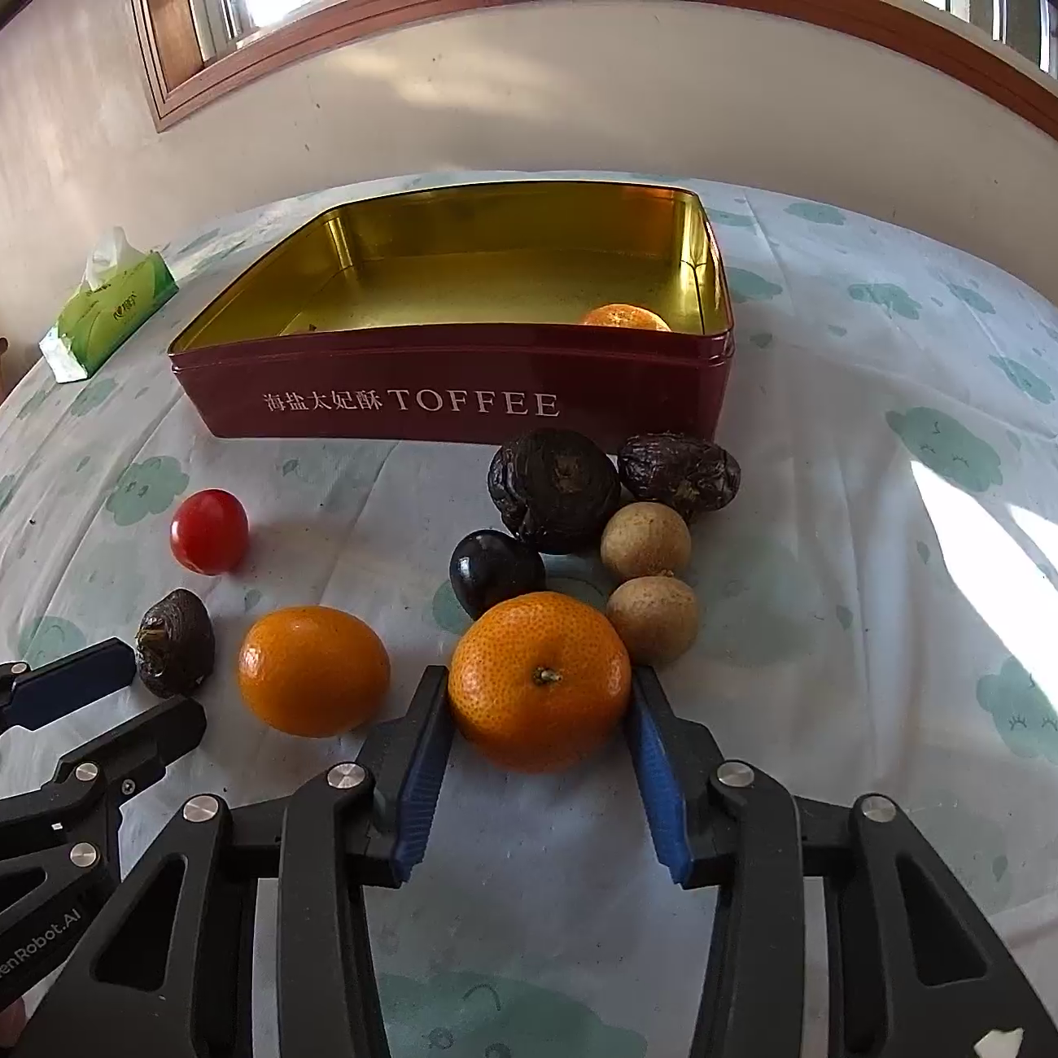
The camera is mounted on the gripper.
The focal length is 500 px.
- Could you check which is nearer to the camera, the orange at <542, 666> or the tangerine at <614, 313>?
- The orange
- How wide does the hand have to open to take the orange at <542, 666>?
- 0.039 m
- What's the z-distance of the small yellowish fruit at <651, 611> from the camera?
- 0.117 m
